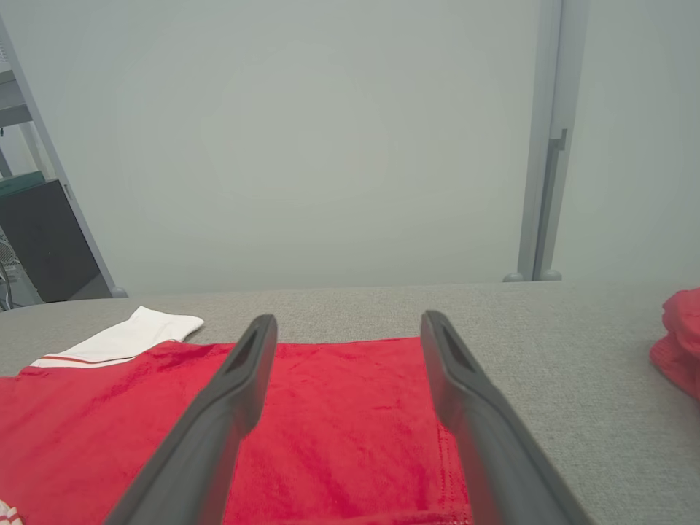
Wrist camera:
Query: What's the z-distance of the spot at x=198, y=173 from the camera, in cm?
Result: approximately 73.3 cm
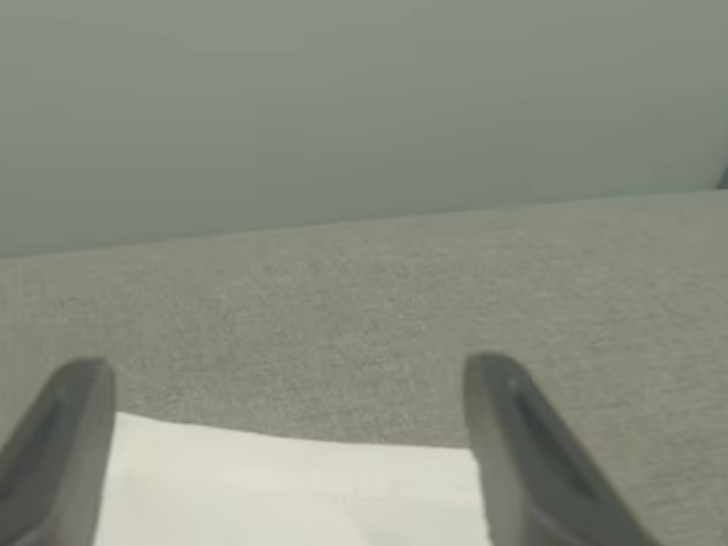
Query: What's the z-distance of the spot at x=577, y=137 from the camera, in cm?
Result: approximately 65.5 cm
